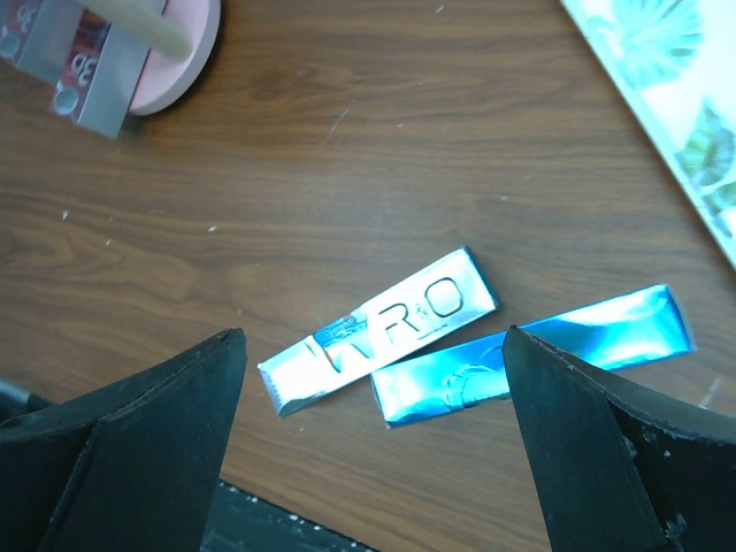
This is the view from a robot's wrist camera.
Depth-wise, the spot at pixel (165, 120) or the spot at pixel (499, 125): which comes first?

the spot at pixel (499, 125)

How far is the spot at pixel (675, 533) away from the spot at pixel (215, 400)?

4.2 inches

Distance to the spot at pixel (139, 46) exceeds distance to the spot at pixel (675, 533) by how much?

14.6 inches

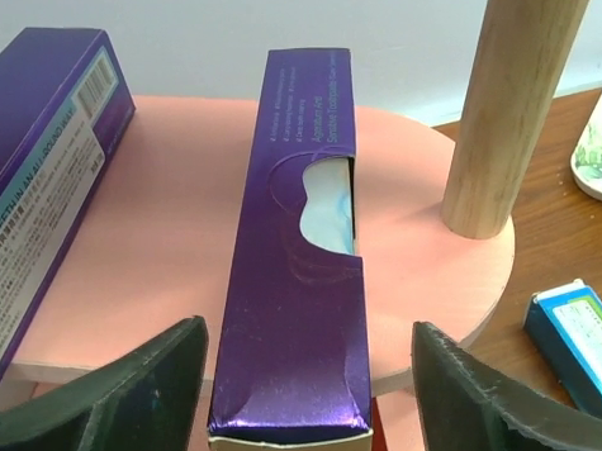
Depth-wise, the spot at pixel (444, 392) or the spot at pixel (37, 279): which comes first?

the spot at pixel (444, 392)

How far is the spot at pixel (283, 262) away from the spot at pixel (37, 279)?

4.3 inches

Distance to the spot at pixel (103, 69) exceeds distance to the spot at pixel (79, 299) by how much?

2.3 inches

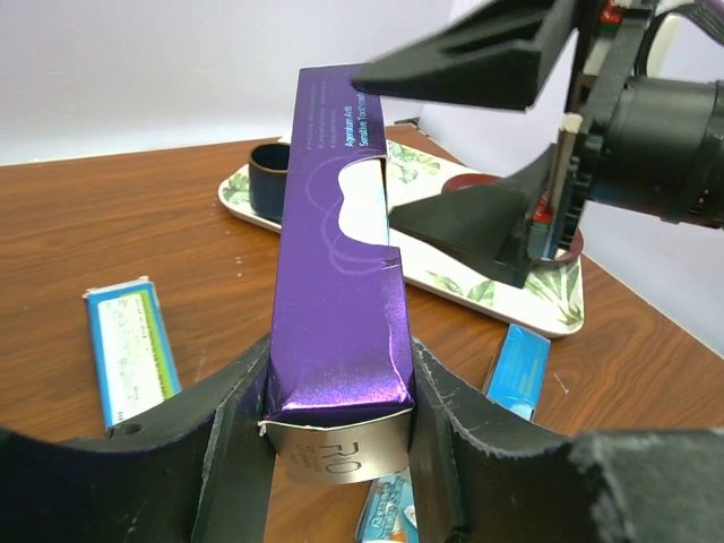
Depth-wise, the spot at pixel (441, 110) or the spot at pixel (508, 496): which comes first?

the spot at pixel (508, 496)

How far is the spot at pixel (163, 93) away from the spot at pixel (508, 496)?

26.2 inches

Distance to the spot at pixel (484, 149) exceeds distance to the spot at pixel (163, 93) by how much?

7.9 inches

